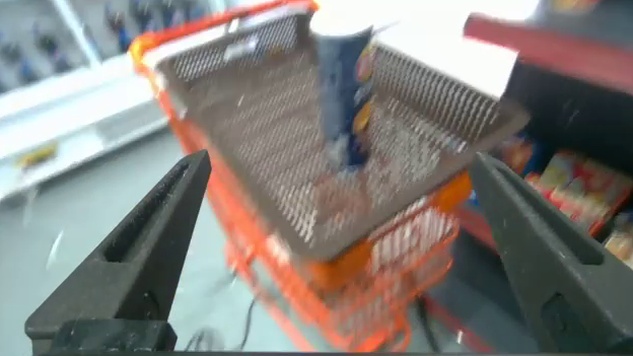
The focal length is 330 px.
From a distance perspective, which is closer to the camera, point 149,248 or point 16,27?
point 149,248

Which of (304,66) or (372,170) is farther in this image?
(304,66)

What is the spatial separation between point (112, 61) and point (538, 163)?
5.932ft

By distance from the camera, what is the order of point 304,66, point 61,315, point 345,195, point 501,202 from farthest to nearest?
point 304,66, point 345,195, point 501,202, point 61,315

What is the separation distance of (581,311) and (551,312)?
10 mm

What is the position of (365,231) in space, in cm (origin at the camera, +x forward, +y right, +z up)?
(35.1, 5.2, -5.5)

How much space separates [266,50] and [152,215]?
2.328ft

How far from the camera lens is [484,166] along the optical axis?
0.12 m

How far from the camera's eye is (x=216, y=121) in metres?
0.65

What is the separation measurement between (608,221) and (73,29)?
199.2cm

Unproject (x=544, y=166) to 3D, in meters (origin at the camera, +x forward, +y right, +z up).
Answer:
(0.727, 0.490, 0.024)

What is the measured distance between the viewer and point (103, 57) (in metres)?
1.60

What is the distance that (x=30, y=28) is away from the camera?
142.8 centimetres

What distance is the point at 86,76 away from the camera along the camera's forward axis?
61.67 inches

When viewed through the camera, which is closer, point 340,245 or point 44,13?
point 340,245

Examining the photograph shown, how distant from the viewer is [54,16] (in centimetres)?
145.4

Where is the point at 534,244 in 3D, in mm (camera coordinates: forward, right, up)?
(89, 58, -18)

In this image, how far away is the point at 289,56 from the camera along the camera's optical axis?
758 mm

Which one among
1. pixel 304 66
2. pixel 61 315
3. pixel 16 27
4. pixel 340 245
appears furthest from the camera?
pixel 16 27

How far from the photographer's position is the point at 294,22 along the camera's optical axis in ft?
2.39

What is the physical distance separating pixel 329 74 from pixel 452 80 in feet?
0.73

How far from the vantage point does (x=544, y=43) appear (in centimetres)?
49.7

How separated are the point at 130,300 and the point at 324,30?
33.8cm
